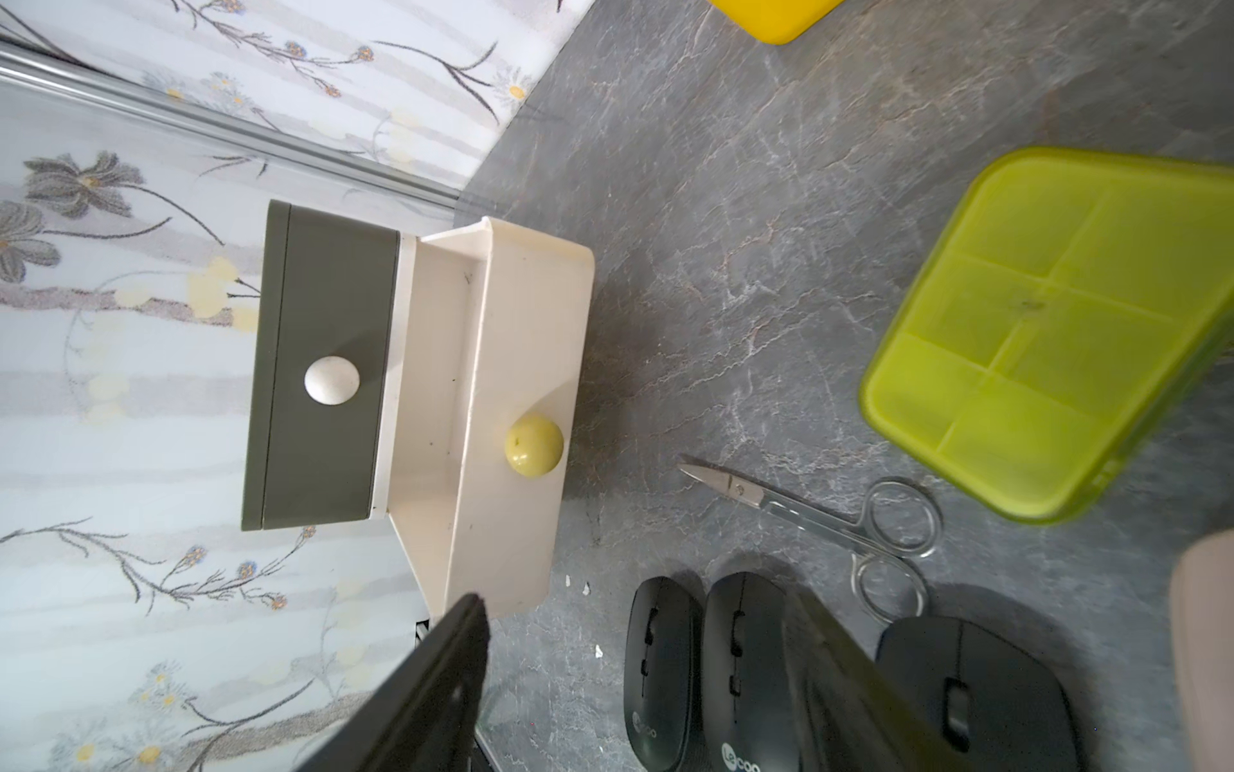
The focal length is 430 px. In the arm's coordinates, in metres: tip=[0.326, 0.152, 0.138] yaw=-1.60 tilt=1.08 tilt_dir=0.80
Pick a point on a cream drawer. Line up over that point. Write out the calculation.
Cream drawer: at (506, 522)
Going straight down, the gripper lands at: (895, 553)
Error right in the picture ~ -0.136 m
Error up in the picture ~ 0.003 m
Picture right, in the arm's axes = (cos(yaw), sin(yaw)) = (cos(-1.60), sin(-1.60)) = (-0.029, -1.000)
Picture up, in the arm's axes = (-sin(yaw), cos(yaw)) = (1.000, -0.029)
Move = error right * picture right + error up * picture up = -0.136 * (-0.029, -1.000) + 0.003 * (1.000, -0.029) = (0.007, 0.136) m
New position = tip + move = (0.326, 0.152) + (0.007, 0.136) = (0.333, 0.288) m
Length of the move = sqrt(0.007**2 + 0.136**2) = 0.136 m
Lined up before the move (within 0.02 m)? 0.136 >= 0.02, so no
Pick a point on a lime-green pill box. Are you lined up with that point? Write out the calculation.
Lime-green pill box: at (1062, 334)
Going straight down, the gripper lands at: (895, 553)
Error right in the picture ~ 0.058 m
Error up in the picture ~ 0.066 m
Picture right, in the arm's axes = (cos(yaw), sin(yaw)) = (cos(-1.60), sin(-1.60)) = (-0.029, -1.000)
Picture up, in the arm's axes = (-sin(yaw), cos(yaw)) = (1.000, -0.029)
Move = error right * picture right + error up * picture up = 0.058 * (-0.029, -1.000) + 0.066 * (1.000, -0.029) = (0.064, -0.060) m
New position = tip + move = (0.326, 0.152) + (0.064, -0.060) = (0.390, 0.092) m
Length of the move = sqrt(0.064**2 + (-0.060)**2) = 0.088 m
Lined up (within 0.02 m)? 0.088 >= 0.02, so no
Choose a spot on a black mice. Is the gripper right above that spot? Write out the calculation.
Black mice: at (662, 668)
Going straight down, the gripper lands at: (895, 553)
Error right in the picture ~ -0.112 m
Error up in the picture ~ -0.069 m
Picture right, in the arm's axes = (cos(yaw), sin(yaw)) = (cos(-1.60), sin(-1.60)) = (-0.029, -1.000)
Picture up, in the arm's axes = (-sin(yaw), cos(yaw)) = (1.000, -0.029)
Move = error right * picture right + error up * picture up = -0.112 * (-0.029, -1.000) + (-0.069) * (1.000, -0.029) = (-0.066, 0.114) m
New position = tip + move = (0.326, 0.152) + (-0.066, 0.114) = (0.260, 0.266) m
Length of the move = sqrt((-0.066)**2 + 0.114**2) = 0.132 m
Lined up (within 0.02 m)? 0.132 >= 0.02, so no
